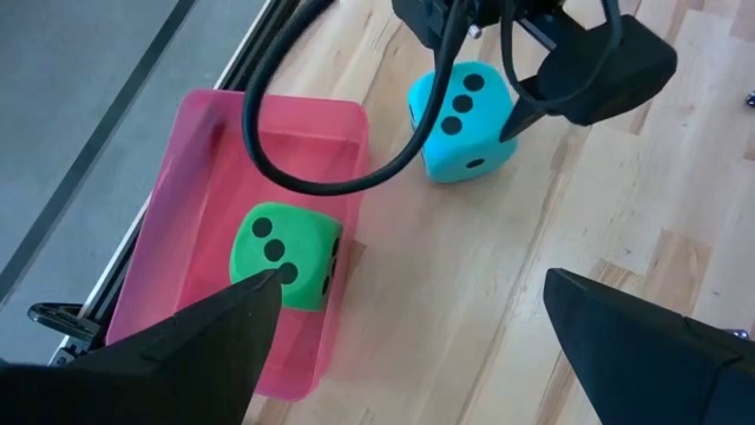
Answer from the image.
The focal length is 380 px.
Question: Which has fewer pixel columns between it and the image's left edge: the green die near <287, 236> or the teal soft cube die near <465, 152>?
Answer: The green die.

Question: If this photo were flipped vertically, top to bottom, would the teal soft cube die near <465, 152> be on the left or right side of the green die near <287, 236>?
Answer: Right.

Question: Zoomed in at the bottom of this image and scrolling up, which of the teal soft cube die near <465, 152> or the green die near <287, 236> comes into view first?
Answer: The green die.

